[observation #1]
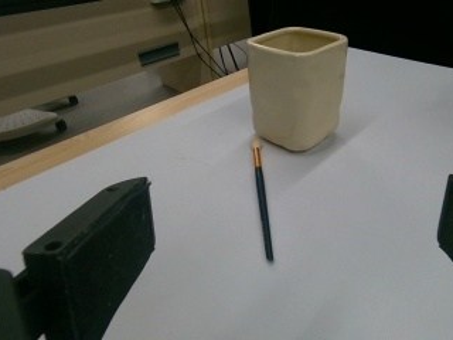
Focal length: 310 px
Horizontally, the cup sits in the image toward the right.
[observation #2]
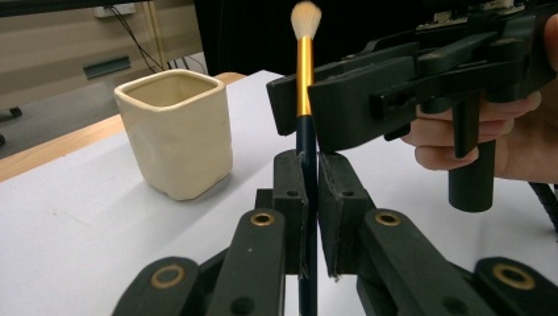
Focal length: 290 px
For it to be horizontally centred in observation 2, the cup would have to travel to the right.
